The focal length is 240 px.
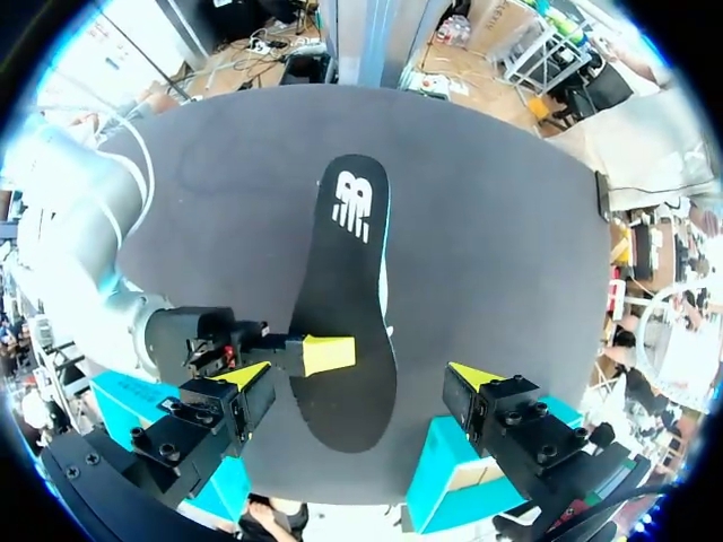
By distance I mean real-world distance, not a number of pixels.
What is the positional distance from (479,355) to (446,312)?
0.12 meters

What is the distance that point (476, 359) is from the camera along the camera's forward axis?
0.40 meters

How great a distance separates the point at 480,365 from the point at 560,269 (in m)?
0.29

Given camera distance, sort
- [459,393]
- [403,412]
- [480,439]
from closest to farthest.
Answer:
[480,439] → [459,393] → [403,412]

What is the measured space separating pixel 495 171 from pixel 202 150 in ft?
1.91

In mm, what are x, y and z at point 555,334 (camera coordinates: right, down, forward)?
(461, 138, 411)

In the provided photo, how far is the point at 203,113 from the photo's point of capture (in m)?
0.34

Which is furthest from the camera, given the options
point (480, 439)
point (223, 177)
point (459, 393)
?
point (223, 177)

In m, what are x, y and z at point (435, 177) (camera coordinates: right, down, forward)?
(0.133, -0.173, 0.379)

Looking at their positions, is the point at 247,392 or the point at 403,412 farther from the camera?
the point at 403,412

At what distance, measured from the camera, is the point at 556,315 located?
1.339 ft

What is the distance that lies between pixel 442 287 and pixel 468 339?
0.373ft

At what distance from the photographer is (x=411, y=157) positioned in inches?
14.77

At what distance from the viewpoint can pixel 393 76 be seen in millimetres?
598

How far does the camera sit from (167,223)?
35.6cm

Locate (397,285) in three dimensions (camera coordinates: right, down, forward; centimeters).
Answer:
(6.1, 1.4, 38.5)

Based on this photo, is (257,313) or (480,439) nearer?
(480,439)

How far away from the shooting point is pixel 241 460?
1.258 ft

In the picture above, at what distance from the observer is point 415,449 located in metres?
0.40

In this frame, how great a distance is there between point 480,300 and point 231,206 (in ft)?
1.56

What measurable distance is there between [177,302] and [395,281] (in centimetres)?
41.5

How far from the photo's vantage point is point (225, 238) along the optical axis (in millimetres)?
366
